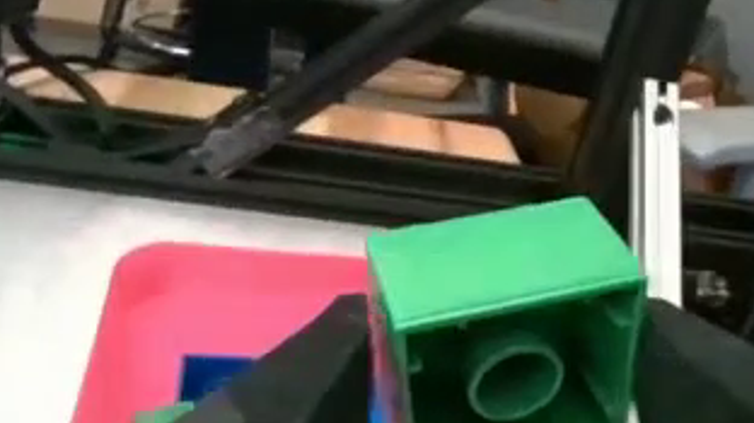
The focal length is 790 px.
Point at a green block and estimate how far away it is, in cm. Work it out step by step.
Location: (511, 288)
Endpoints: (388, 368), (640, 323)
Size in the image = sqrt((640 - 388)^2 + (368 - 323)^2) = 256 px
Actual size: about 3.1 cm
Depth = focal length * actual size / size in the image = 790 * 3.1 / 256 = 9.6 cm
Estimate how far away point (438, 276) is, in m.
0.10
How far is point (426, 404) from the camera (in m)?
0.11
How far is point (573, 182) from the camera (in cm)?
44.6
